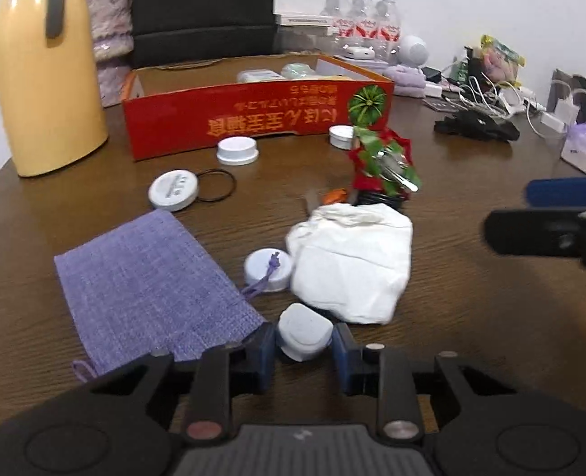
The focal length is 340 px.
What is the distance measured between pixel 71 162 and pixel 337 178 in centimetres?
30.9

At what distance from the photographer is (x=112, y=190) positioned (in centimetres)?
28.5

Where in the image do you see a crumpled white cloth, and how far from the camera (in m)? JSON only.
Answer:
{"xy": [348, 261], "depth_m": 0.191}

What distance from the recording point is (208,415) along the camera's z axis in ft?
0.21

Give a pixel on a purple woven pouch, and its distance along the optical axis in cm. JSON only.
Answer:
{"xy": [145, 283], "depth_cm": 18.6}

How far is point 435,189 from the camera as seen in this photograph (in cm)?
30.9

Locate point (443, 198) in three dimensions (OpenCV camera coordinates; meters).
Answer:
(0.143, -0.039, 0.297)

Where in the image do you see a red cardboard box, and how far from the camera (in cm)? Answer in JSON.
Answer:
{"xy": [258, 116], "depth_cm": 34.5}

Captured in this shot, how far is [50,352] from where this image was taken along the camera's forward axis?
5.89 inches

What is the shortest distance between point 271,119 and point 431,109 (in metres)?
0.37

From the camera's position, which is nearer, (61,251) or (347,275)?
(347,275)

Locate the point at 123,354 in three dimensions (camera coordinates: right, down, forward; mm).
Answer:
(-87, 58, 149)

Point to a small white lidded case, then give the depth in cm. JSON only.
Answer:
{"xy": [303, 329], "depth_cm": 14.9}

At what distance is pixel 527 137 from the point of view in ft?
1.72

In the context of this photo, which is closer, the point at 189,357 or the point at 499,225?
the point at 499,225

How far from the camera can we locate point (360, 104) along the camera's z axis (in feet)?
1.25

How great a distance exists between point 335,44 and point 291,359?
0.65m

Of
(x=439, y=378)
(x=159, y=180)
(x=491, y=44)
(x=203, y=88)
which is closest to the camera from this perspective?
(x=439, y=378)

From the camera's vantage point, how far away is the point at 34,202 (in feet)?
0.89

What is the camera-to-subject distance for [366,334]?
17.6 cm

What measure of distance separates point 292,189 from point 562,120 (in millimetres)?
841
